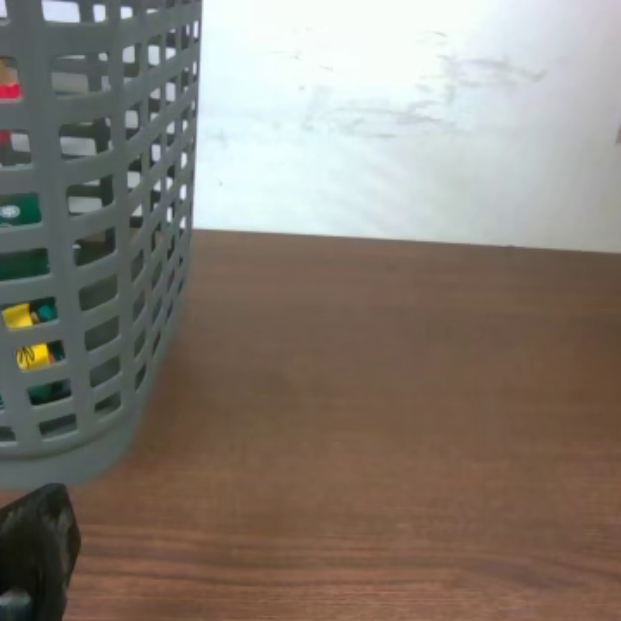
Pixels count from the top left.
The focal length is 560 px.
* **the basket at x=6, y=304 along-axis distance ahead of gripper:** 127 millimetres
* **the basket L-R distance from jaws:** Left: 138 millimetres
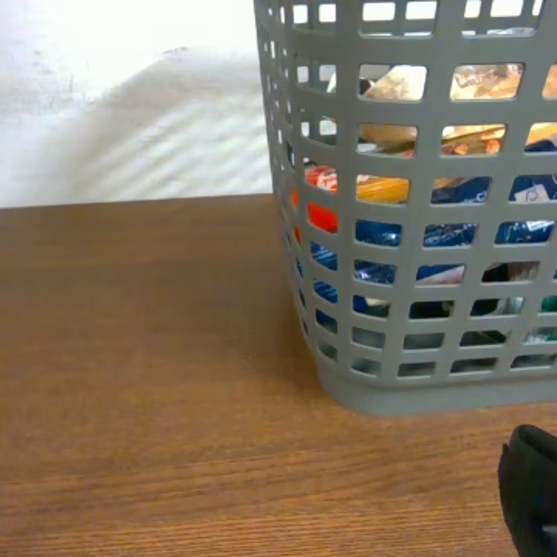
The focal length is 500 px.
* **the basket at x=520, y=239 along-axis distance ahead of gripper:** 148 millimetres
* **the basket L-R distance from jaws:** Right: 122 millimetres
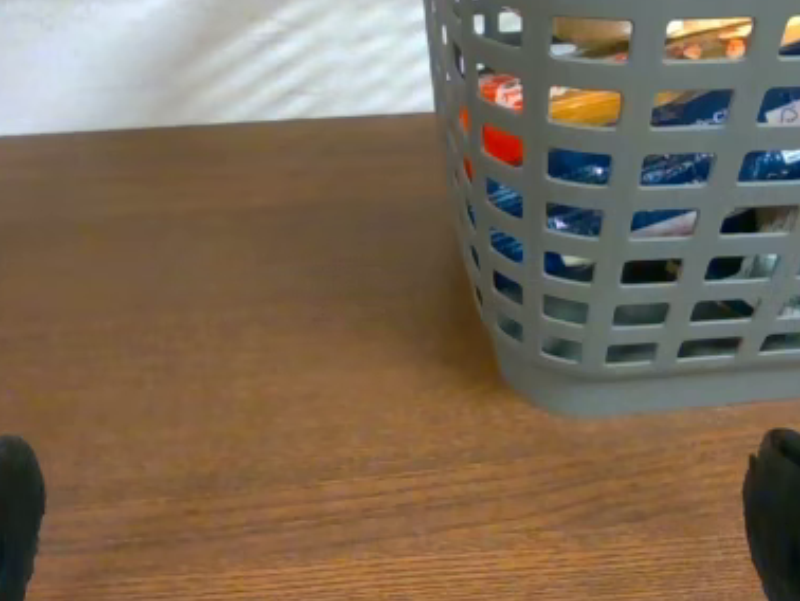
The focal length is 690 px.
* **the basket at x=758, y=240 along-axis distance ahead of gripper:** 149 millimetres
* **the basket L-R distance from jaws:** Right: 123 millimetres
